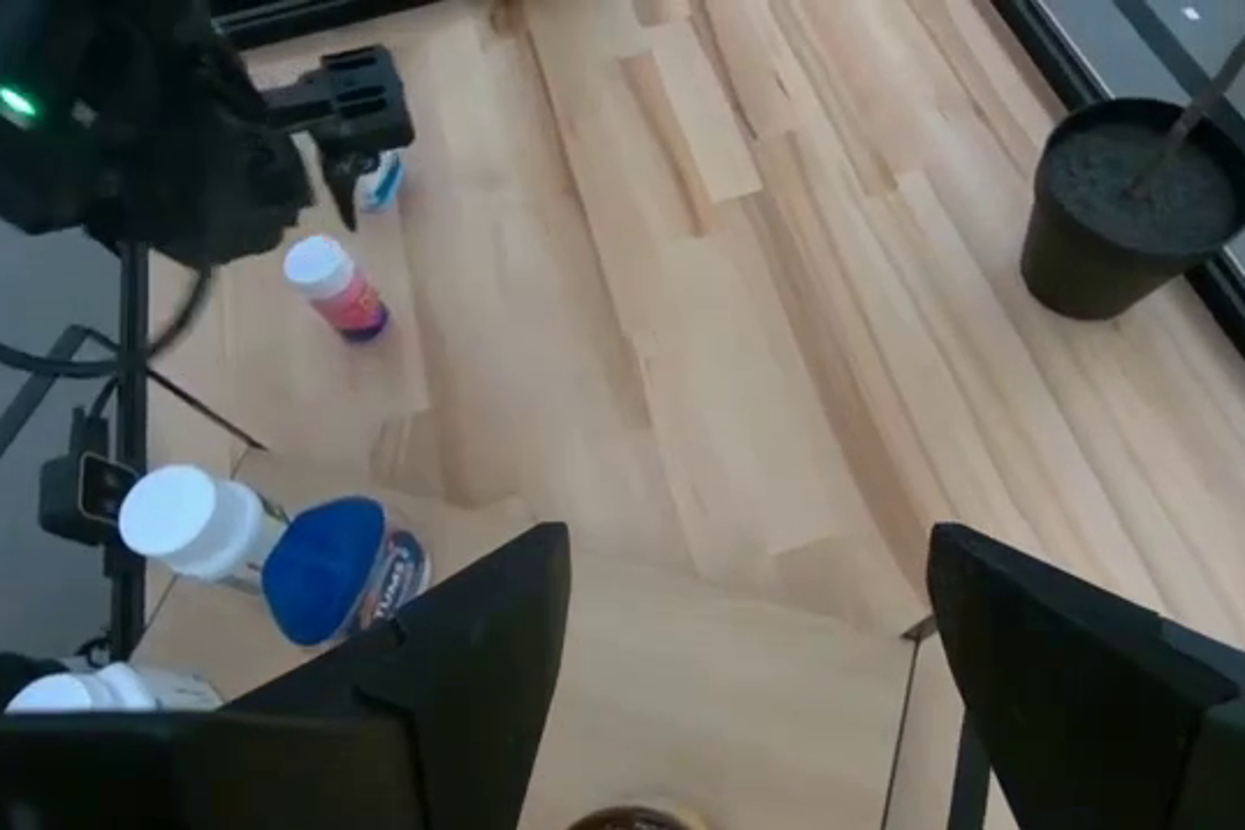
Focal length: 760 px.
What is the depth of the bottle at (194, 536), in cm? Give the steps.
Actual size ~ 4.8 cm
Edge pixels: (179, 573), (220, 477)
Apparent size = sqrt((220 - 179)**2 + (573 - 477)**2) = 104 px
Distance = focal length * actual size / apparent size = 760 * 4.8 / 104 = 35.1 cm
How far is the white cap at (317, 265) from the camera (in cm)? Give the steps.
Actual size ~ 4.2 cm
Edge pixels: (296, 244), (342, 289)
Apparent size = sqrt((342 - 296)**2 + (289 - 244)**2) = 64 px
Distance = focal length * actual size / apparent size = 760 * 4.2 / 64 = 49.9 cm
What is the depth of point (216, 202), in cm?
30.7
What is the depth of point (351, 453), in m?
0.497
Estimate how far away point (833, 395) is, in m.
0.498
